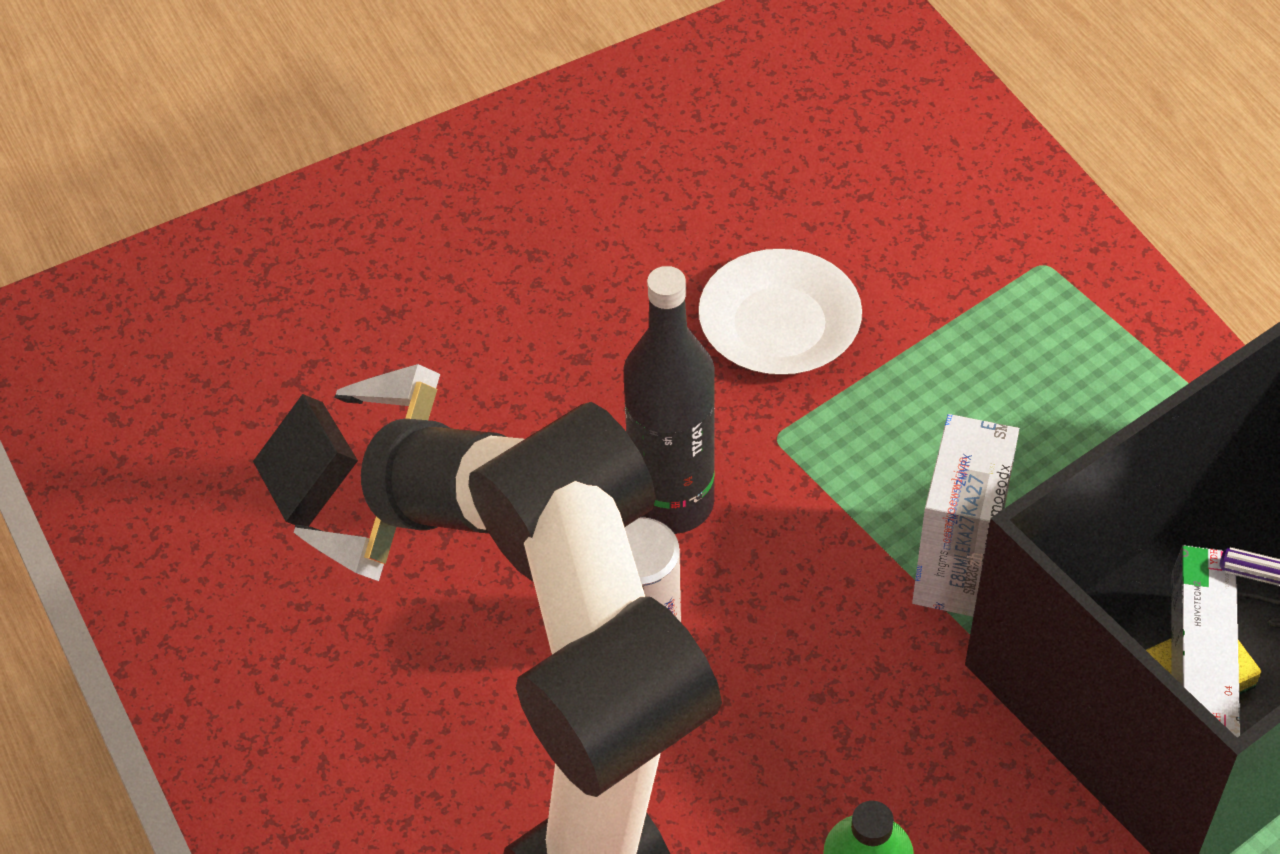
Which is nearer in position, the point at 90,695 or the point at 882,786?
the point at 90,695

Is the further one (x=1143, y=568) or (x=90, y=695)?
(x=1143, y=568)

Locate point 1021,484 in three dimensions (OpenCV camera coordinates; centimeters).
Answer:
(34.3, 5.2, 200.3)

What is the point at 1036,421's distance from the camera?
2.04 metres

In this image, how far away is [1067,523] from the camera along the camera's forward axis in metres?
1.80

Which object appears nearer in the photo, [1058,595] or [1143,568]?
[1058,595]

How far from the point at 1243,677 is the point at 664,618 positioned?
0.73 metres

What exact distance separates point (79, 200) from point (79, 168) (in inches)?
2.47

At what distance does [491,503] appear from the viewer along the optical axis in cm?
143.4

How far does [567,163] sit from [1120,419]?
61.4 centimetres

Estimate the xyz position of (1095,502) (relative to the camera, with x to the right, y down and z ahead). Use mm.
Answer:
(369, 61, 1805)

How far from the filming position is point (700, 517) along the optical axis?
1977mm

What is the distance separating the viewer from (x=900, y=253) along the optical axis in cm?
217.1

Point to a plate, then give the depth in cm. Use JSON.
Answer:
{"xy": [780, 311], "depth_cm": 212.6}

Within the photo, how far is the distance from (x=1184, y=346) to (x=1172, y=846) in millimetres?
541

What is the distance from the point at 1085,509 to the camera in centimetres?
180.2

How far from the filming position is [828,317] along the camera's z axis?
211.8cm

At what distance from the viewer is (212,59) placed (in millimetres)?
3312
